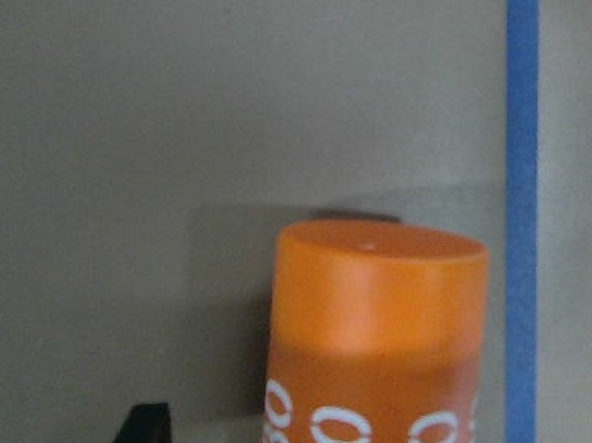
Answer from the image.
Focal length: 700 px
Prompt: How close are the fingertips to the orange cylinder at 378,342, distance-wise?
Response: 3 centimeters.

